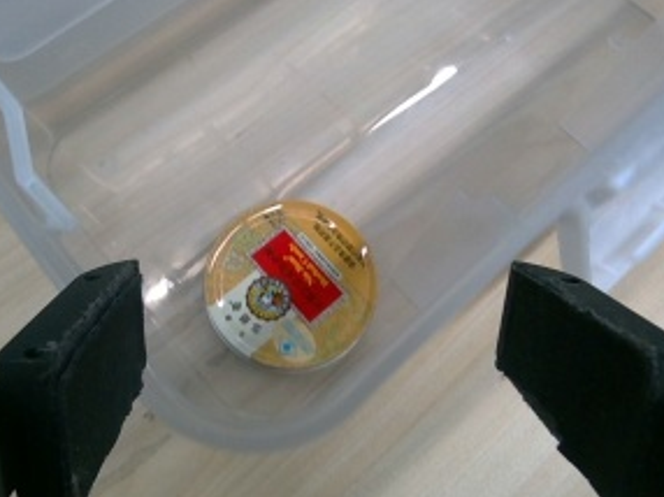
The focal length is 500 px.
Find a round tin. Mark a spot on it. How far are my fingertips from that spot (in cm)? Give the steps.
Where the fingertips would meet: pixel (324, 289), depth ≈ 11.2 cm
Round tin: pixel (291, 284), depth ≈ 20.9 cm
Forward = object depth − fingertip depth = 20.9 − 11.2 = 9.7 cm
Right of the fingertips ≈ -0.4 cm
Down from the fingertips ≈ 0.4 cm
Distance = √(forward² + right² + down²) = √(9.7² + (-0.4)² + 0.4²) = 9.7 cm
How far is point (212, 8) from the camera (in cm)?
27.2
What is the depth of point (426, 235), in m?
0.235
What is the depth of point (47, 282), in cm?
22.6
